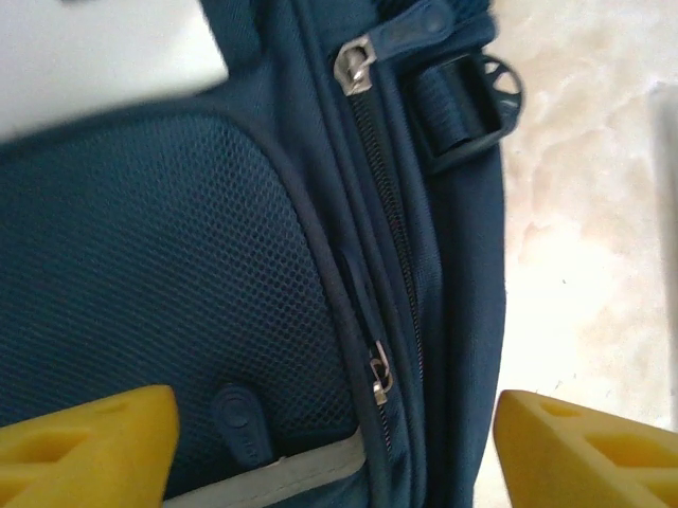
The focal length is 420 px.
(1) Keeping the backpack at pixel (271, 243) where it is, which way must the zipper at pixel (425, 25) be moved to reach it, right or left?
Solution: Left.
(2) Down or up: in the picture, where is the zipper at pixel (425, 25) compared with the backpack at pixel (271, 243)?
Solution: Up.
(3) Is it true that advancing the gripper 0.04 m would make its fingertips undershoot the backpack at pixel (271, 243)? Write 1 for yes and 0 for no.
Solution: 0
